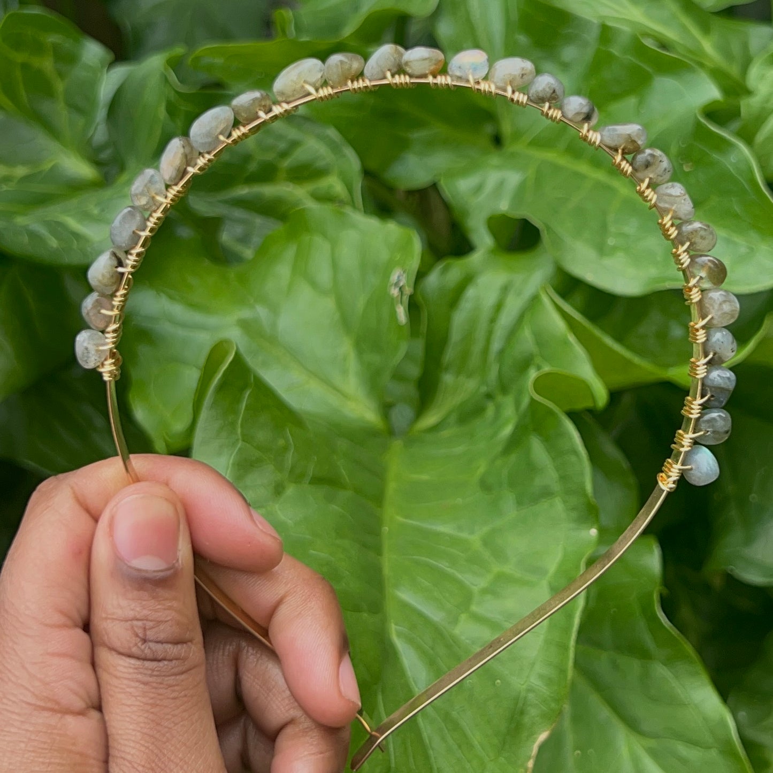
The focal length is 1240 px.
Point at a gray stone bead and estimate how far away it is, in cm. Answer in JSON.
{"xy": [298, 79], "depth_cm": 25.7}
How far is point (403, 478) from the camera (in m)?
0.274
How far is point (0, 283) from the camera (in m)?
0.298
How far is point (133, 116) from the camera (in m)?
0.312
